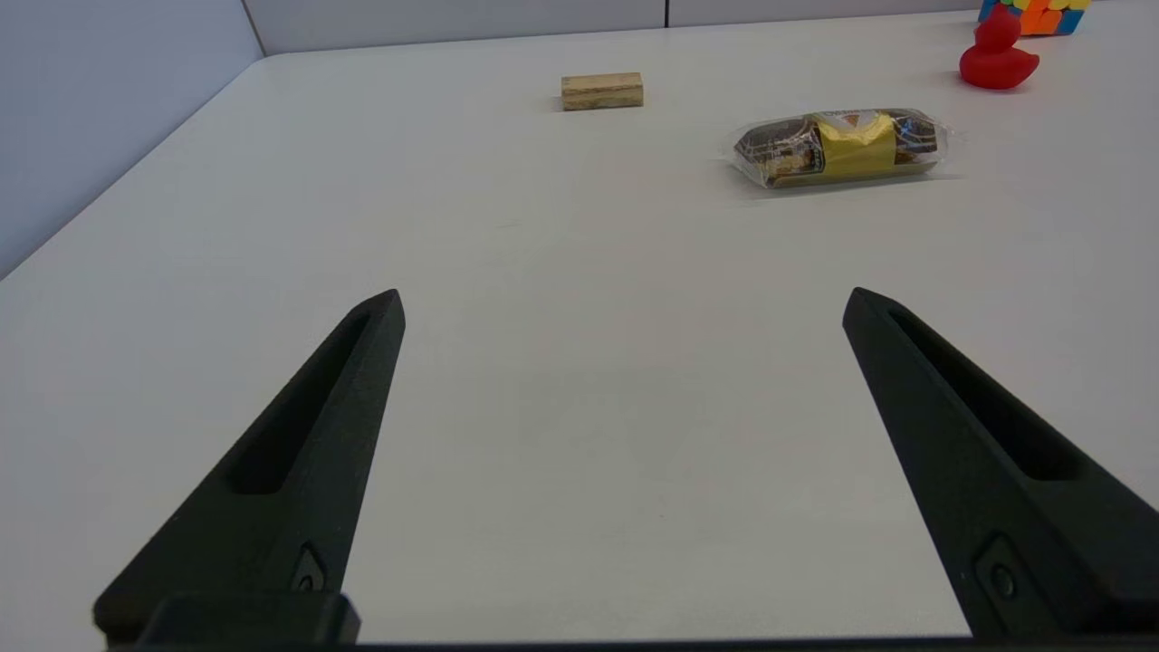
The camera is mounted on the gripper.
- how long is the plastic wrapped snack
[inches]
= 4.7
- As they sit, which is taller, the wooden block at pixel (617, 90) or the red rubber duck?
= red rubber duck
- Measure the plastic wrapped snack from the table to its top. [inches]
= 1.2
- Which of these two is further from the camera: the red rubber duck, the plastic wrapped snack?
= red rubber duck
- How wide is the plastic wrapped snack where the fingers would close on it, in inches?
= 1.6
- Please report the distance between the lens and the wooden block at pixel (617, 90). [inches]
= 16.6
